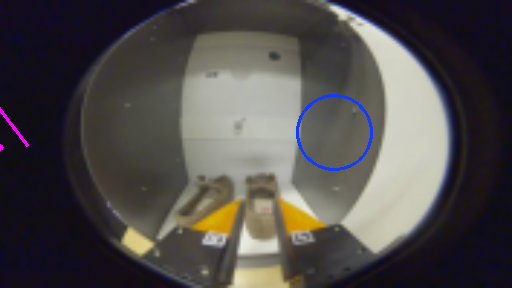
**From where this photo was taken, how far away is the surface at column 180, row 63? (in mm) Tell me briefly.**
240 millimetres or so.

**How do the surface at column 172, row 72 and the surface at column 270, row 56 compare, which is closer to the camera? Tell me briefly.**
Closer: the surface at column 172, row 72

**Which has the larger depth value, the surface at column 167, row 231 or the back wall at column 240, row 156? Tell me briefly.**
Farther: the back wall at column 240, row 156

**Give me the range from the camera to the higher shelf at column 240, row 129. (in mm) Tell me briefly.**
405 millimetres or so.

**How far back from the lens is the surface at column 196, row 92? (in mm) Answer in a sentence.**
I'd estimate 342 millimetres.

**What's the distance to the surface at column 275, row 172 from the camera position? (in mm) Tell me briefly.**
Approximately 465 millimetres.

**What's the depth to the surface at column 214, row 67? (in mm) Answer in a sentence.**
The depth is 319 millimetres.

